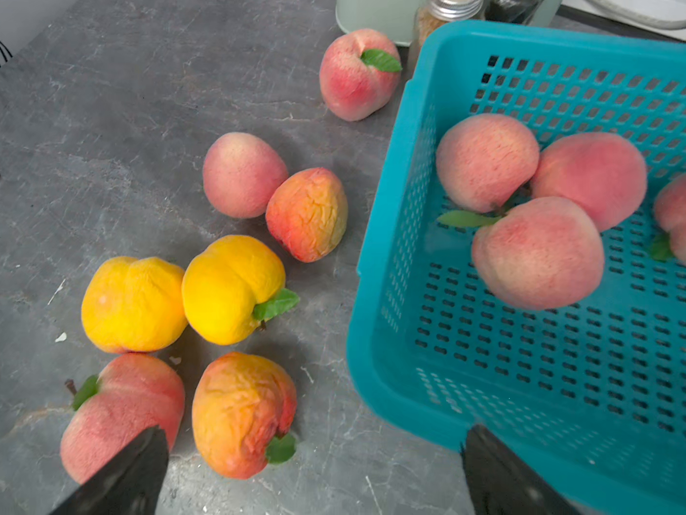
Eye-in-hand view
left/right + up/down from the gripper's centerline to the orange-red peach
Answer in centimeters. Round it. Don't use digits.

five centimetres to the left, ten centimetres down

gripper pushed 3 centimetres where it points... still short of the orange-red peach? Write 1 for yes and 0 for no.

1

